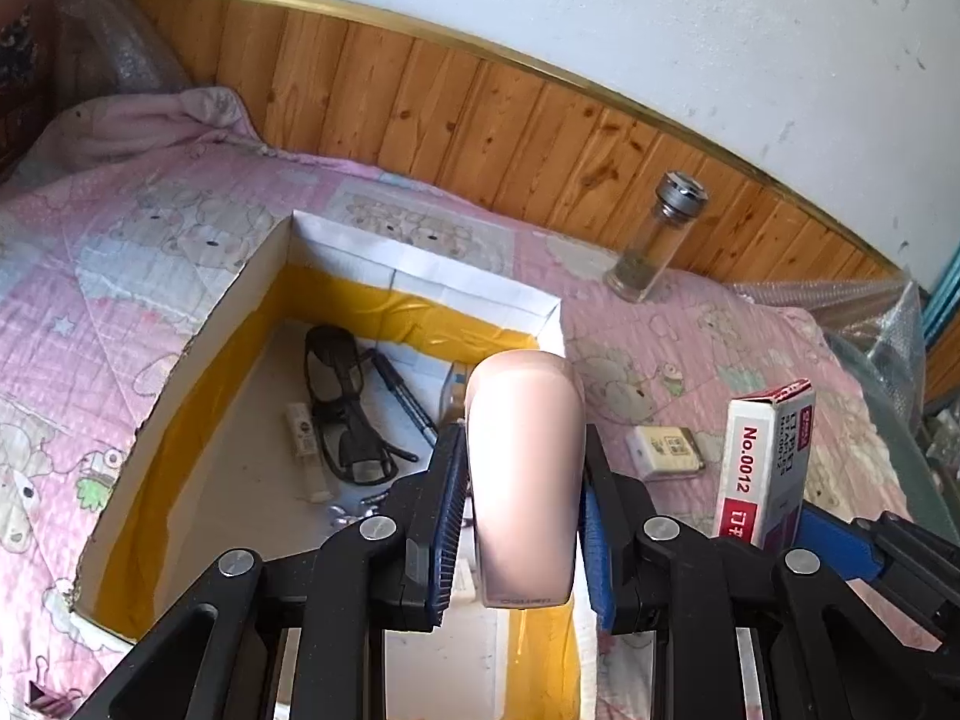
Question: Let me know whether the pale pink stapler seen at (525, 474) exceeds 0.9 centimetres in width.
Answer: Yes.

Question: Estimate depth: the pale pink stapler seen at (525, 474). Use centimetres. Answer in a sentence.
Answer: The distance from the camera to the pale pink stapler seen at (525, 474) is 8.8 centimetres.

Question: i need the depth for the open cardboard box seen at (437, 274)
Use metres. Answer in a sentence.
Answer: Measured from the camera, the open cardboard box seen at (437, 274) is 0.353 metres away.

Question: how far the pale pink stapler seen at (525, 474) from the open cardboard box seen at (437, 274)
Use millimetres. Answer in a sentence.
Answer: The segment joining the pale pink stapler seen at (525, 474) and the open cardboard box seen at (437, 274) has a length of 278 millimetres.

